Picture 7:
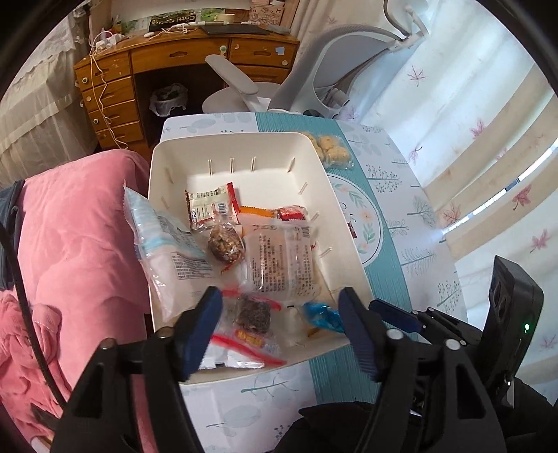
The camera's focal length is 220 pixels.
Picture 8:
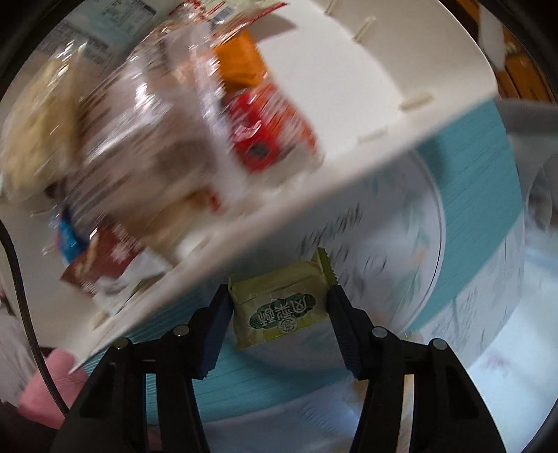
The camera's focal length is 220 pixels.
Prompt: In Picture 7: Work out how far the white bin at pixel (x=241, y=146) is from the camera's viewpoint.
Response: 12.7 in

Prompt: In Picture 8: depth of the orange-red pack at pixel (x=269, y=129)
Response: 3.8 in

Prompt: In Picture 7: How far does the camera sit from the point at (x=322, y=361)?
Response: 10.7 in

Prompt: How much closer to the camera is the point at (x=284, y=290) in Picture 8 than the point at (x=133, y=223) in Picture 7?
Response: 2.3 in

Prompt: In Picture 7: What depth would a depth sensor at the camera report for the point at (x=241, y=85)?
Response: 19.2 in

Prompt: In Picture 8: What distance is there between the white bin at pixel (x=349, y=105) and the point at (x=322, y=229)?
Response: 2.8 in

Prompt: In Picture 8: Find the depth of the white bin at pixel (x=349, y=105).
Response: 3.8 in

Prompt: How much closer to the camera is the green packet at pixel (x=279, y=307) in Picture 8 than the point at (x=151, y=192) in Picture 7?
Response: 5.1 in

